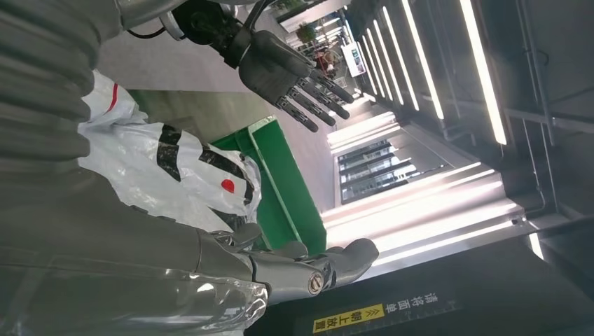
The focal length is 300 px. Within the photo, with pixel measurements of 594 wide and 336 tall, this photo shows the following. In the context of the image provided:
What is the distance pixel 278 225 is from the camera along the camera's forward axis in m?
0.580

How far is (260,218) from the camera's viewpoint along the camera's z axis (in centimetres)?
58.1

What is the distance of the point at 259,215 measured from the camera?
580 millimetres
